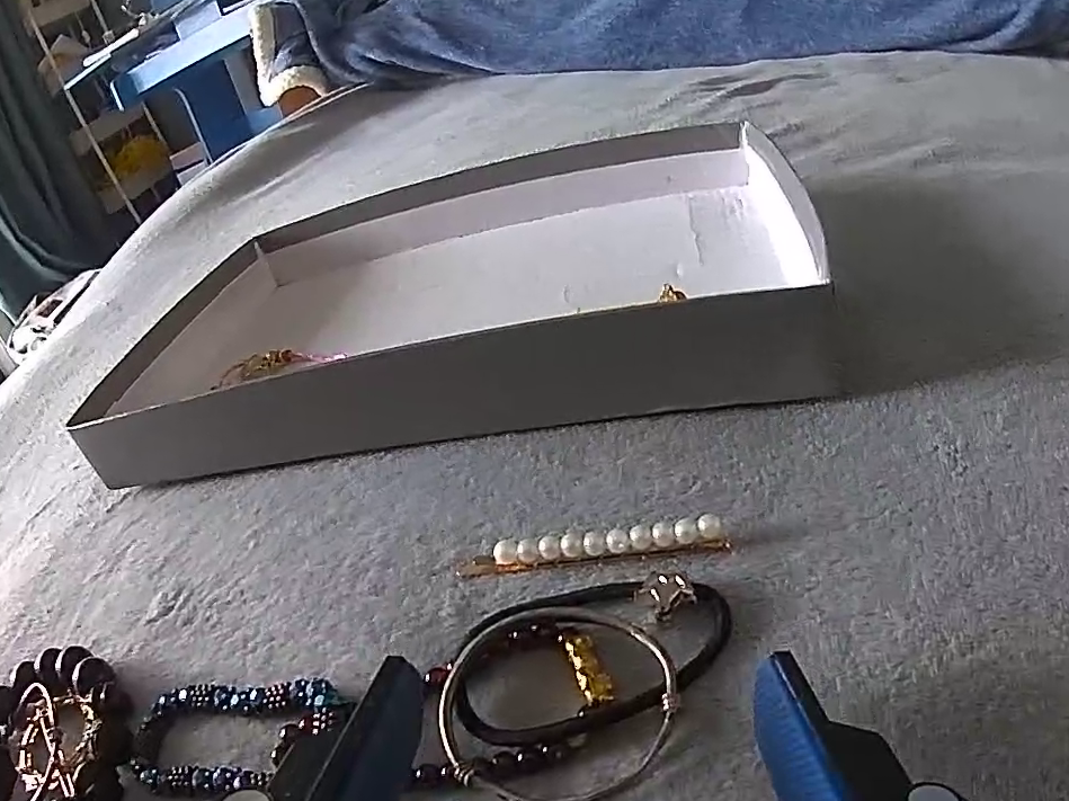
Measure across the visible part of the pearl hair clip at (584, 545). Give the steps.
True size ≈ 6.4 cm
Edges: (475, 558), (730, 530)
Size in the image = sqrt((730 - 475)^2 + (558 - 530)^2) = 257 px
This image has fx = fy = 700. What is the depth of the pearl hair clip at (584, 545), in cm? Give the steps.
Depth = focal length * true size / size in the image = 700 * 6.4 / 257 = 17.4 cm
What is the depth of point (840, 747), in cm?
8.6
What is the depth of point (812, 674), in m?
0.134
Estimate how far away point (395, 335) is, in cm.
28.6
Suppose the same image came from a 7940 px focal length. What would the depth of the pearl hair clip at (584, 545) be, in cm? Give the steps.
Depth = focal length * true size / size in the image = 7940 * 6.4 / 257 = 197.7 cm
